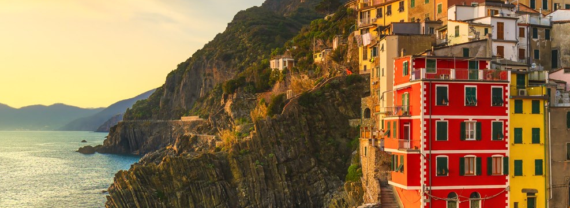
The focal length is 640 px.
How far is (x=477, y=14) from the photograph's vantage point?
60112mm

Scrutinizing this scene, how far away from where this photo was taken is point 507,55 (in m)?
53.7

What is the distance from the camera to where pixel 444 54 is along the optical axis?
149 feet

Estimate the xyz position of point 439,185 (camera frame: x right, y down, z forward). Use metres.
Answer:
(10.10, 5.33, 40.83)

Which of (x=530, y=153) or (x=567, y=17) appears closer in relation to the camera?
(x=530, y=153)

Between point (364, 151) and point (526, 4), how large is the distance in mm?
26873

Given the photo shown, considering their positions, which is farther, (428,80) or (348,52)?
(348,52)

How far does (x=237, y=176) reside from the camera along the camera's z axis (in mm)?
66672

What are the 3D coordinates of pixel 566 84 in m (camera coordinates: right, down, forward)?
(21.60, -1.53, 47.00)

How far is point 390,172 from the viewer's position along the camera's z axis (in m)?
49.5

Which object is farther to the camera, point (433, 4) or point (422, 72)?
point (433, 4)

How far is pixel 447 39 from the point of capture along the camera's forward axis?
5728 cm

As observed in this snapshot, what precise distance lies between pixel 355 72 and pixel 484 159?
3465 cm

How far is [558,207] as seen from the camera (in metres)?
41.4

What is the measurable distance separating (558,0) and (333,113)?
2825cm

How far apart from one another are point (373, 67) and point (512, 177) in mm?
28183

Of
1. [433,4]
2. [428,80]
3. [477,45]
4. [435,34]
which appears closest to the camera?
[428,80]

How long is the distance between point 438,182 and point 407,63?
8.70 m

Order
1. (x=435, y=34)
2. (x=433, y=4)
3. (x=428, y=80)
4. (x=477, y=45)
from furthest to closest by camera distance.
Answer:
(x=433, y=4) > (x=435, y=34) > (x=477, y=45) > (x=428, y=80)

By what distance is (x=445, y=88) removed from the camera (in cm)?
4081

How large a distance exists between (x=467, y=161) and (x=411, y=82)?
6424 millimetres

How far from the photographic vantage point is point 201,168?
66.7 m

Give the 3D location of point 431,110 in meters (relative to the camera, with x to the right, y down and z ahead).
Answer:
(9.53, 0.42, 40.68)
